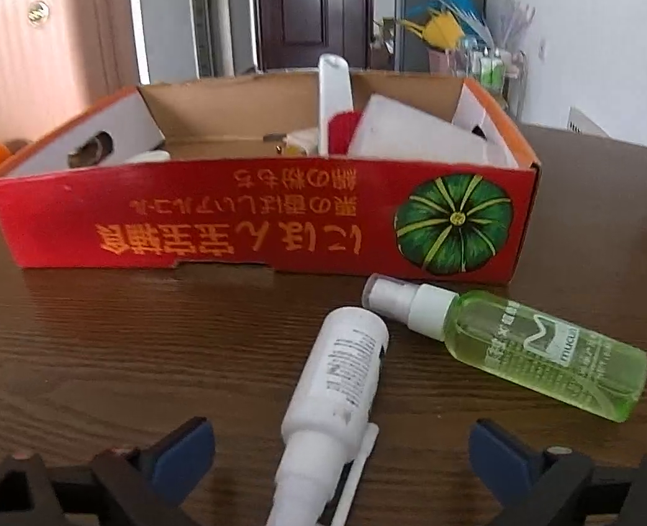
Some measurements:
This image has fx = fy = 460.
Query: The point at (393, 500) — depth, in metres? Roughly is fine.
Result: approximately 0.14 m
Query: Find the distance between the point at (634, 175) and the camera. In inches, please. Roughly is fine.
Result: approximately 16 in
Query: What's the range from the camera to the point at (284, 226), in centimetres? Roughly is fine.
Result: approximately 24 cm
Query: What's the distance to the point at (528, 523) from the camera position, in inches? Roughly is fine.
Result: approximately 2 in
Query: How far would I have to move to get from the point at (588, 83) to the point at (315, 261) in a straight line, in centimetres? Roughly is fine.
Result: approximately 131 cm
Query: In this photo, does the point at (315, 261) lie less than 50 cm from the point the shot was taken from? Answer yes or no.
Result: yes
